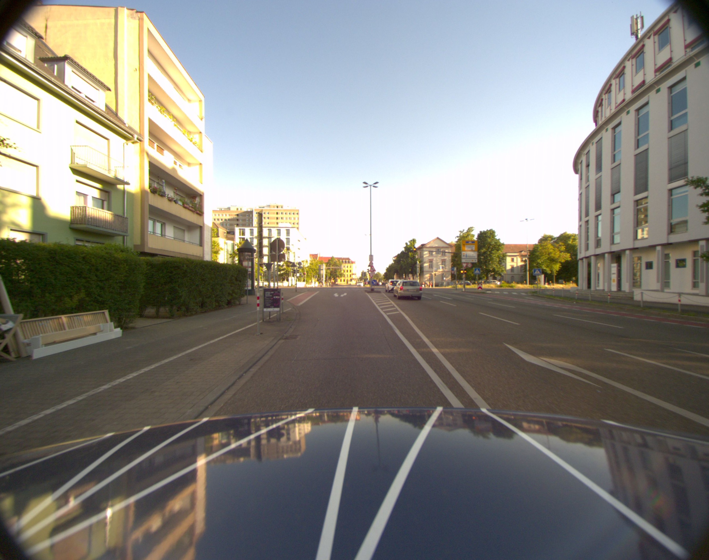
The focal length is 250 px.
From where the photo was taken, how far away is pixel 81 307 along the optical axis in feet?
21.1

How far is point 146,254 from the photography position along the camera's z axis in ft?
52.8

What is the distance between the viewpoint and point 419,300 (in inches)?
695

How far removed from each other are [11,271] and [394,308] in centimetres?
1206

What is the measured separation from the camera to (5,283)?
4.94 m

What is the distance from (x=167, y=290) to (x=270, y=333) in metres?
4.82

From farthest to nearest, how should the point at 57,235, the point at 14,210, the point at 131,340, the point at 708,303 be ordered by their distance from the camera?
the point at 708,303, the point at 57,235, the point at 14,210, the point at 131,340

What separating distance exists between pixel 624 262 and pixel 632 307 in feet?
40.7

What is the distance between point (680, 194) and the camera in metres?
18.2

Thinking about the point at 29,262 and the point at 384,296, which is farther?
the point at 384,296

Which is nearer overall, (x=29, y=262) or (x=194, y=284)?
(x=29, y=262)

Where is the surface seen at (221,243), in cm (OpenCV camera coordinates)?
(-3982, -1163, 7404)

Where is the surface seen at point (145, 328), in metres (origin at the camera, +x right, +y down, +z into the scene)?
(-7.07, 1.54, 8.38)

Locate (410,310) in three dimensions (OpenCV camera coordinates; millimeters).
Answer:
(2636, 1347, 11960)

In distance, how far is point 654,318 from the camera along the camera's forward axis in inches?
425

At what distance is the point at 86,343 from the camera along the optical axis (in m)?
6.09

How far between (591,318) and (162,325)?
16.8m

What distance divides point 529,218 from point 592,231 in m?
30.3

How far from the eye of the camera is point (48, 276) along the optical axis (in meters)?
5.40

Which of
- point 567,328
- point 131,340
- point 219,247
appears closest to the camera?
point 131,340

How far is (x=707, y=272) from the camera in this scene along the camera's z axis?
1566 cm

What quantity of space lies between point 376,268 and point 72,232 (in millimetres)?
22932

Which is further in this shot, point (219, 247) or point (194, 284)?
point (219, 247)
